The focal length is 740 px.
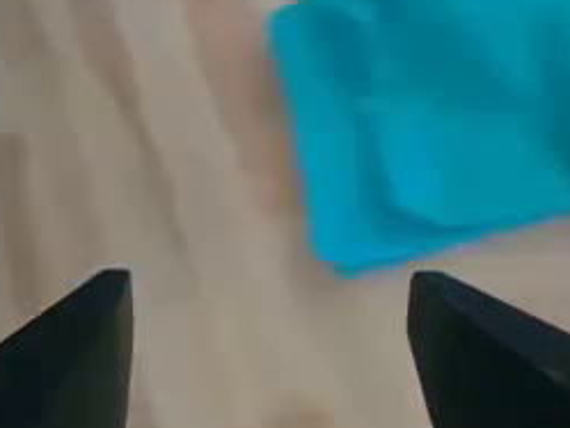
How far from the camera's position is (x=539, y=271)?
1.061 feet

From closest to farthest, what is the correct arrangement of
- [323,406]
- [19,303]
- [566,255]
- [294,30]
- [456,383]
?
[456,383] < [566,255] < [323,406] < [294,30] < [19,303]

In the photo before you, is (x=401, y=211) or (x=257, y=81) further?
(x=257, y=81)

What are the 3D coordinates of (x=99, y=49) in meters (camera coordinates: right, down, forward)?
(-0.116, -0.103, 0.453)

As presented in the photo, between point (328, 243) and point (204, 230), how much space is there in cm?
7.3

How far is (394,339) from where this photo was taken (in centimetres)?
34.4

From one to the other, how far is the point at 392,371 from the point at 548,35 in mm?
159

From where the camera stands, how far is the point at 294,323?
0.365 meters

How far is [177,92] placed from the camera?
42.1 centimetres

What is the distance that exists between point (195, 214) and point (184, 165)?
0.029 m

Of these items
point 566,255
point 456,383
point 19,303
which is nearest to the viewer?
point 456,383

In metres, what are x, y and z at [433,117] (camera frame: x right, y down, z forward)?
(0.066, -0.044, 0.343)

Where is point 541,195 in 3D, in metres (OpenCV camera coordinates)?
(0.106, -0.008, 0.321)

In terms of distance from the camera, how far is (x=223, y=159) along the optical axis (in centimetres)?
40.0

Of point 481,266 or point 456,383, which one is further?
point 481,266

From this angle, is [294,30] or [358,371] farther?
[294,30]

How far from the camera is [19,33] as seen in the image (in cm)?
48.8

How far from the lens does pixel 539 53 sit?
12.47 inches

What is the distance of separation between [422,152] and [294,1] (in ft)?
0.385

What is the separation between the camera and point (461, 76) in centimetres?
33.3

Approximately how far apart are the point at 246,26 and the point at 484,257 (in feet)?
0.590

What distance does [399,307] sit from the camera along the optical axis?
0.345 m

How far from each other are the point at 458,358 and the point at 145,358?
0.324 metres
